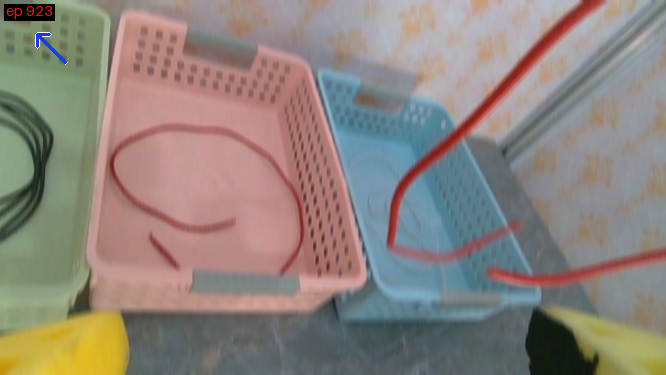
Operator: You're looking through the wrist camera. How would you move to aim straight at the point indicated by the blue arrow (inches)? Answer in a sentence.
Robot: Lining the jaws up with the point indicated by the blue arrow requires a translation of 11 in left and 0 in up.
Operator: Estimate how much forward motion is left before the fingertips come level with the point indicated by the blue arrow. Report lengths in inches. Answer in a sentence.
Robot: Ignoring sideways offset, the point indicated by the blue arrow is ahead of the fingertips along the tool axis by 14 in.
